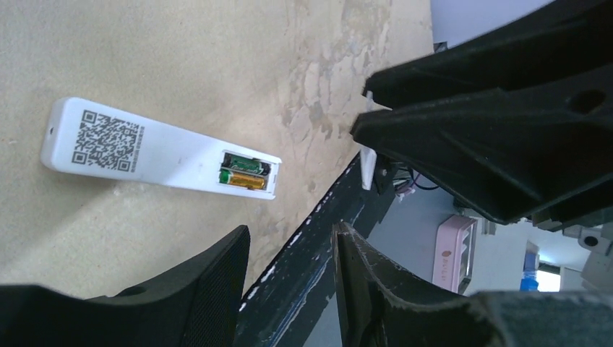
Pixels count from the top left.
### The point at <89, 85> and the point at <280, 285>: which is further from the camera?
the point at <280, 285>

### Please report the distance between the lens and the point at <592, 213>. Report lengths in cm. No need to be exact.
approximately 12cm

### Camera-to-point at <567, 151> range (cm)? No need to be exact.
approximately 11cm

### At what distance from the camera does the point at <289, 267> appear (cm)? No need to be exact.
approximately 31cm

### From where the camera sits, does the point at <457, 191> lie nearer than the point at <523, 142>? Reply YES or NO.
NO

